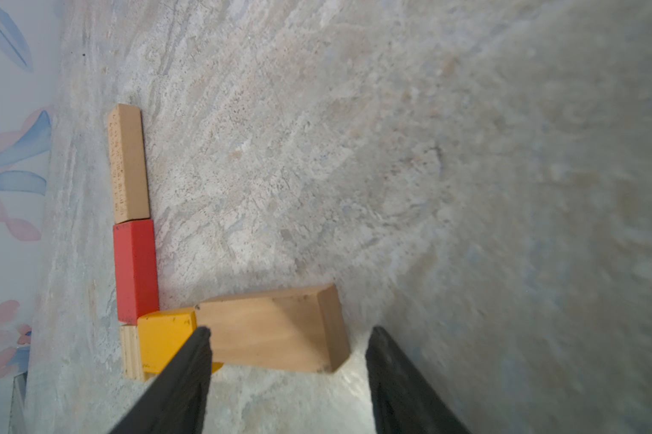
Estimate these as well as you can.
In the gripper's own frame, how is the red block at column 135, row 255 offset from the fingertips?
Move the gripper 99 mm left, 33 mm down and 78 mm forward.
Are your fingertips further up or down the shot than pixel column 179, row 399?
In the shot, the fingertips appear further up.
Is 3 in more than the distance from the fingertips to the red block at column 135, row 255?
no
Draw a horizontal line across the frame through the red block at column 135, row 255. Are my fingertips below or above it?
The fingertips appear below the red block at column 135, row 255 in the frame.
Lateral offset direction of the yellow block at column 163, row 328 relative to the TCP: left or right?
left
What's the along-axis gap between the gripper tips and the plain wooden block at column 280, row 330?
Estimated 9 mm.
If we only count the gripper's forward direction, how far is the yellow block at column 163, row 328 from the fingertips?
41 mm from the fingertips.
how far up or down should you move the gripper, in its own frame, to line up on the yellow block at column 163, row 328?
It's 47 mm down in the gripper's frame.
